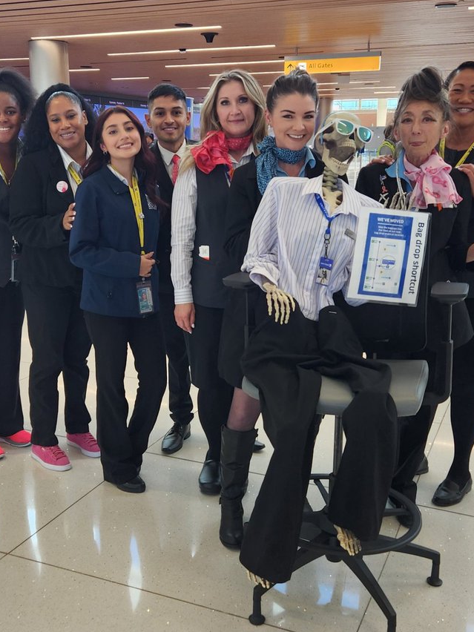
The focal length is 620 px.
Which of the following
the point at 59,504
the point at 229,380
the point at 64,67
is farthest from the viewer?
the point at 64,67

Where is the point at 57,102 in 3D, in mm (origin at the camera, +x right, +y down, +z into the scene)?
(-716, -851, 2430)

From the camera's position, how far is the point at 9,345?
2874mm

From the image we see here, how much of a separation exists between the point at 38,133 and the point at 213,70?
12.8 m

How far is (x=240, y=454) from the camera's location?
211 centimetres

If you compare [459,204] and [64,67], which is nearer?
[459,204]

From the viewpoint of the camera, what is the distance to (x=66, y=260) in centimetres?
253

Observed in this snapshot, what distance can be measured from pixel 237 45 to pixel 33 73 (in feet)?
12.0

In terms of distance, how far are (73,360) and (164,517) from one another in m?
0.89

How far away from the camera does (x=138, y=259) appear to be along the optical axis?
230 cm

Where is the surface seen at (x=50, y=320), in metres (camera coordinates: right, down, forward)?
(-0.78, 0.02, 2.61)

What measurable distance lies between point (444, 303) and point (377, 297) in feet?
0.98

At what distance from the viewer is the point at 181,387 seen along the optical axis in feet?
9.89

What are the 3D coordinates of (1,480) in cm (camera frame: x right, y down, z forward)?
(-99, 69, 264)

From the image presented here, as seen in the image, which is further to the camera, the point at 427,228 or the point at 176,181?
the point at 176,181

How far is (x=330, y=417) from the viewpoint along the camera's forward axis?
335cm

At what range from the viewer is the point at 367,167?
2.14 metres

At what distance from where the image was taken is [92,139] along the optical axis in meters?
2.36

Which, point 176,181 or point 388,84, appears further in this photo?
point 388,84

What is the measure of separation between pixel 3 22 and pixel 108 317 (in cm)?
873

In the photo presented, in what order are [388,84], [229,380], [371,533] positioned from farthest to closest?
[388,84] → [229,380] → [371,533]

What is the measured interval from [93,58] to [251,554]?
41.7ft

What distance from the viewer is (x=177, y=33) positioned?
9785mm
